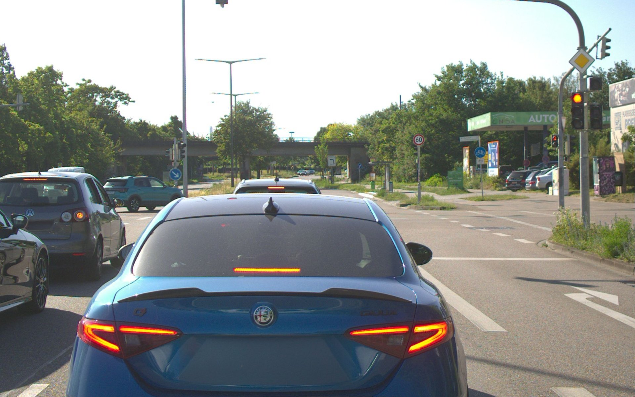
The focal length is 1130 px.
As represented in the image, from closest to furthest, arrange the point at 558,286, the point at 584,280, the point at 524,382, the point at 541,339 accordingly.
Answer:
the point at 524,382 < the point at 541,339 < the point at 558,286 < the point at 584,280

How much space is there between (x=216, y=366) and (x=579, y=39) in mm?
21629

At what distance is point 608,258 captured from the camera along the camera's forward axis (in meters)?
20.1

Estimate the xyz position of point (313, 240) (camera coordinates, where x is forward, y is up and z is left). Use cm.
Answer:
(527, -21, 1)

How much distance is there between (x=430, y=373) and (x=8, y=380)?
15.6ft

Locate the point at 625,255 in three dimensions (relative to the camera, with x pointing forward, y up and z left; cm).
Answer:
(1971, -105, -539)

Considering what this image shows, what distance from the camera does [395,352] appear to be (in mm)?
4667

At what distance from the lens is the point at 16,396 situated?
779cm

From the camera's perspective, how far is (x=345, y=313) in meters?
4.58

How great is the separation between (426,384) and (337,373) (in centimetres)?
37

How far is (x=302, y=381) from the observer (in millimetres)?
4587

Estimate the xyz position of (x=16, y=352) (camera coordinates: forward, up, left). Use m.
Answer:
(9.80, -1.36, 2.58)

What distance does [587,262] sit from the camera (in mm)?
20542

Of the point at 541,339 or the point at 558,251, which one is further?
the point at 558,251

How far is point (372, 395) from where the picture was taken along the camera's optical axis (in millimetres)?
4596

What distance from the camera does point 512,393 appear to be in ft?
26.7

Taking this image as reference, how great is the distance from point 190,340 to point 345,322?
0.63m

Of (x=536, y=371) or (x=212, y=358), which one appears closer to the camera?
(x=212, y=358)

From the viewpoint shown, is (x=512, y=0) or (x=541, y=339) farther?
(x=512, y=0)

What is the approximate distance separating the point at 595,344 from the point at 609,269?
29.2 feet

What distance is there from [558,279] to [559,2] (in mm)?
9216

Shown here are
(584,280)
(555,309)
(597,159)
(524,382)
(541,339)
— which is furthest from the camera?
(597,159)

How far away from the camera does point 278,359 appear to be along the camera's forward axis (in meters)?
4.66
